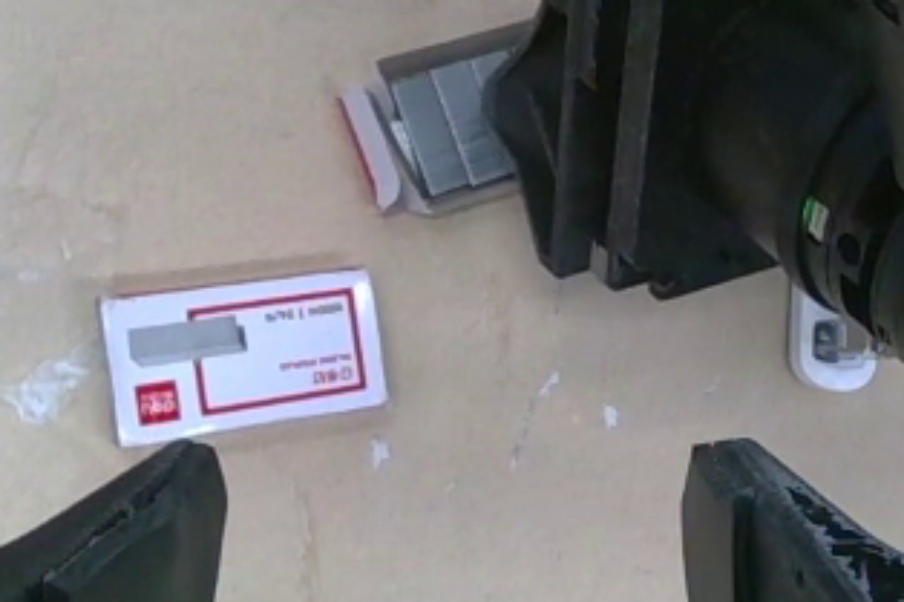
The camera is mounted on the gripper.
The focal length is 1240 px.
* **gripper opening for the red-and-white box:** 4 cm.
* **object length the red-and-white box:** 7 cm.
* **distance camera to the red-and-white box:** 31 cm.
